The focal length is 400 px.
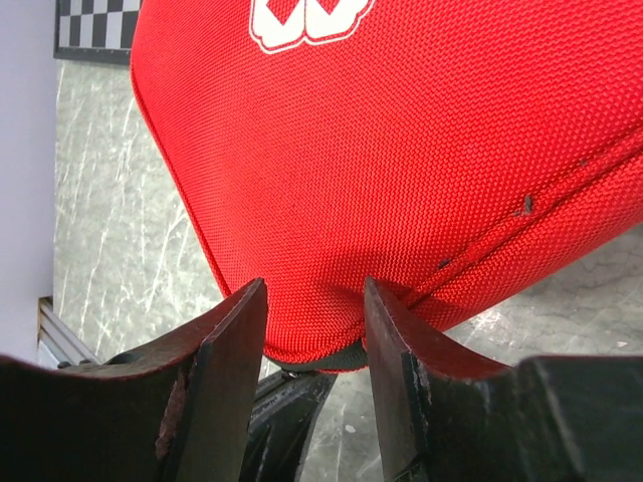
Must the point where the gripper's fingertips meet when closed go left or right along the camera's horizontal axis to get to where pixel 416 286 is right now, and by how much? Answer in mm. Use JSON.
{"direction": "right", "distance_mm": 35}

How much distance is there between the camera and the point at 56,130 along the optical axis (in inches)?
23.01

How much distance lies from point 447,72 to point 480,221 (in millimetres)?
46

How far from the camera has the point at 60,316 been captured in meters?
0.623

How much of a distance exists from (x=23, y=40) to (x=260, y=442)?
675mm

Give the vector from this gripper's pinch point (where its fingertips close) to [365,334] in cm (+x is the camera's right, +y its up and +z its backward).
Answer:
(1.9, -1.8, -0.2)

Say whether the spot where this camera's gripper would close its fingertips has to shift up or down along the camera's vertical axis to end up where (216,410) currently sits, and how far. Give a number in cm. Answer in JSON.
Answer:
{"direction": "down", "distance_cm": 1.9}

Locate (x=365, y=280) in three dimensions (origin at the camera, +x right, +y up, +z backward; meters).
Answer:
(0.013, -0.015, -0.142)

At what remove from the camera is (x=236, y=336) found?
0.102m

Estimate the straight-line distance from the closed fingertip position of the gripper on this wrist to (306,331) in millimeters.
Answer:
24

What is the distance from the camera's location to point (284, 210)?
162 mm

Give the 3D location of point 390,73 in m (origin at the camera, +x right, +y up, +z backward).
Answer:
(0.020, 0.054, -0.129)

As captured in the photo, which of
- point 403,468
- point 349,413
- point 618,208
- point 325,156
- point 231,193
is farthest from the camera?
point 349,413

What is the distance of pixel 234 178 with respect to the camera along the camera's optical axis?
177mm

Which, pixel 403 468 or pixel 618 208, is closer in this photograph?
pixel 403 468

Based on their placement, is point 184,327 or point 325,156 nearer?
point 184,327

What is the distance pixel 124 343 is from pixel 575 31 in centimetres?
52.6

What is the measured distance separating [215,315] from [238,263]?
78 millimetres

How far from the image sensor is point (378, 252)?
140 millimetres

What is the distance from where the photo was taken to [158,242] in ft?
1.361

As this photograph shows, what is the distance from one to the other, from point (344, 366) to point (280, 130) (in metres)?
0.098

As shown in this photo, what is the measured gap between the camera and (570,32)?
0.337 feet

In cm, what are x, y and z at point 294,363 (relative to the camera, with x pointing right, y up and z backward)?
(-1.5, -5.3, -17.0)

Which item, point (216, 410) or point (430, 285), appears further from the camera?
point (430, 285)

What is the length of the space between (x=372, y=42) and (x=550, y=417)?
128 mm

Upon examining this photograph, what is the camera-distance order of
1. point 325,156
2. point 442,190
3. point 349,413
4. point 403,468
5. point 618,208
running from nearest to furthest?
1. point 403,468
2. point 618,208
3. point 442,190
4. point 325,156
5. point 349,413

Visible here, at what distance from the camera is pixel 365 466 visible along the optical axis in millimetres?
261
